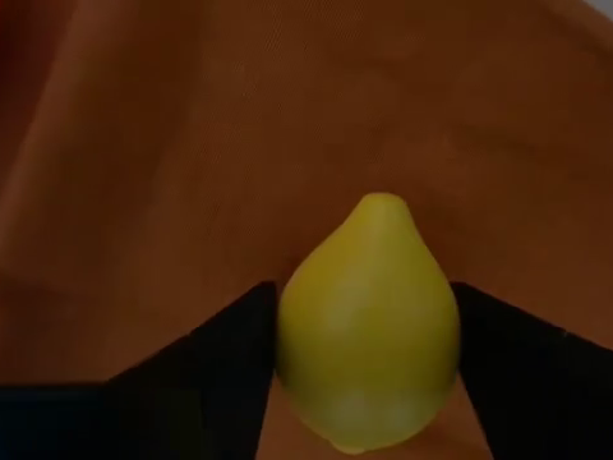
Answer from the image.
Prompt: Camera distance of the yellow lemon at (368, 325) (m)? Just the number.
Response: 0.086

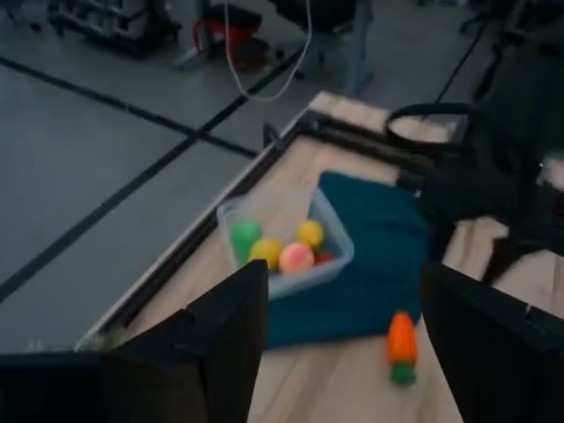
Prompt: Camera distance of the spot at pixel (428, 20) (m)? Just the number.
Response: 3.953

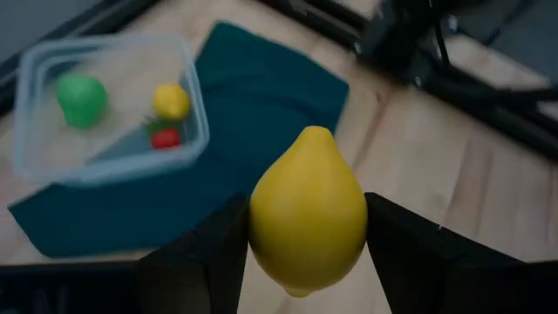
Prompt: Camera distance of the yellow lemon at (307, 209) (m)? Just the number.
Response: 0.087

